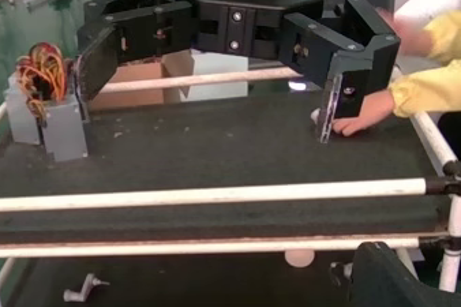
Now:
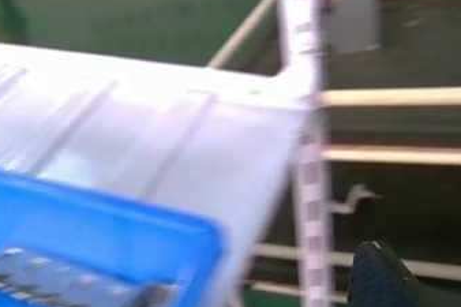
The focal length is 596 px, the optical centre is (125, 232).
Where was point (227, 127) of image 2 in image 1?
out of view
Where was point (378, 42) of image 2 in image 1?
[86, 152]
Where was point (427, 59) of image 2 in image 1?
[124, 166]
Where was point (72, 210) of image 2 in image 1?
out of view
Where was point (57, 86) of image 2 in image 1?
out of view
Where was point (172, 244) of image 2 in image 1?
out of view
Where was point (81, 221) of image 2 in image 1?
out of view
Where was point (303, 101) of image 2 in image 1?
out of view
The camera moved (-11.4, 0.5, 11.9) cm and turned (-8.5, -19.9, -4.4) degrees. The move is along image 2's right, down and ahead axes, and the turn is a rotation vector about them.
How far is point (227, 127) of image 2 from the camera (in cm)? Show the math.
Match in image 1: out of view, so can't triangulate
Depth by eye ~ 57.6 cm
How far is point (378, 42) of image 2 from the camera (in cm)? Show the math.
Match in image 1: (86, 152)
Lens distortion: small
Without the rotation = (86, 152) rotated by (8.5, 19.9, 4.4) degrees = (311, 59)
Shift in x = 311 - 378 = -67 px
Pixels from centre = 311 - 125 = 186 px
Depth = (focal length * move right - pixels from centre * move ahead) / shift = (596 * (-11.4) - 186 * 11.9) / (-67) = (-6794.4 - 2213.4) / (-67) = -9007.8 / (-67) = 134.4 cm
